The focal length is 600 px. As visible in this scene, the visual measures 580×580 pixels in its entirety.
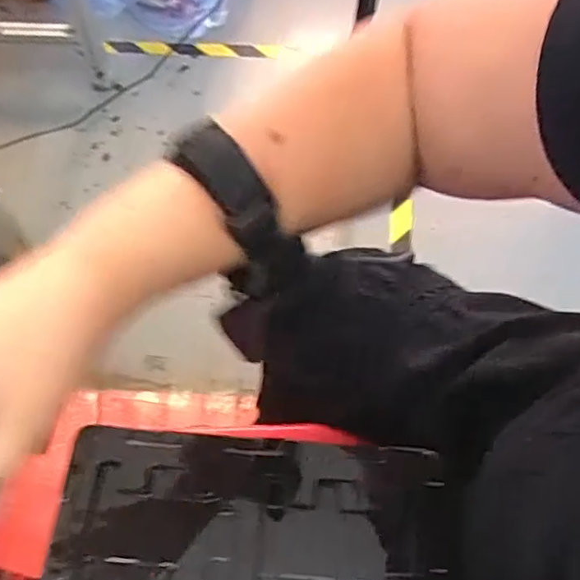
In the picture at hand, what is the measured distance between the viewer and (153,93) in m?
1.583

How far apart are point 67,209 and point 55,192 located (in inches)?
1.81

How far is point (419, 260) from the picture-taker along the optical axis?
24.92 inches

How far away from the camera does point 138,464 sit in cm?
43.1

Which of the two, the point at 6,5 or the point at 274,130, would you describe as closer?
the point at 274,130

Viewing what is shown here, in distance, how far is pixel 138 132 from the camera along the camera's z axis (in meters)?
1.566

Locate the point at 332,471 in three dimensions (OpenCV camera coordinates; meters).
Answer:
(0.031, 0.137, 0.433)

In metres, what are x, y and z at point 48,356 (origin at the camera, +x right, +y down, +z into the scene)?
(-0.099, 0.028, 0.238)

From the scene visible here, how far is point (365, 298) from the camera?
22.26 inches

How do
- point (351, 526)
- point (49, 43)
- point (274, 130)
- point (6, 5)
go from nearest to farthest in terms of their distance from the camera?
point (274, 130), point (351, 526), point (49, 43), point (6, 5)

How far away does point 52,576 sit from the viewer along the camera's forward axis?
386 millimetres

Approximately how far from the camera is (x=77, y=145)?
4.918ft

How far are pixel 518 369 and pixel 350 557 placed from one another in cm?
19.8

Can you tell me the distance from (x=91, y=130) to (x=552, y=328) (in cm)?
131.4

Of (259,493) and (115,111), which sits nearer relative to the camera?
(259,493)

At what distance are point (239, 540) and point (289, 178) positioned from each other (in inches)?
10.41

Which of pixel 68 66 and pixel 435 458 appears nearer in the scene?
pixel 435 458

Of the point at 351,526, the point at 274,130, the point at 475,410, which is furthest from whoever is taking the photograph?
the point at 475,410

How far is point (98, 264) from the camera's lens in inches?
9.82

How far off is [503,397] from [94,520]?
1.049 ft

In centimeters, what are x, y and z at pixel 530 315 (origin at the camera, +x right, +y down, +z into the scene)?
(20.8, 2.6, 53.2)

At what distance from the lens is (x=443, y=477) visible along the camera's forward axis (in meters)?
0.431

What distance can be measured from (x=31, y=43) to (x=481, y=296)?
54.01 inches
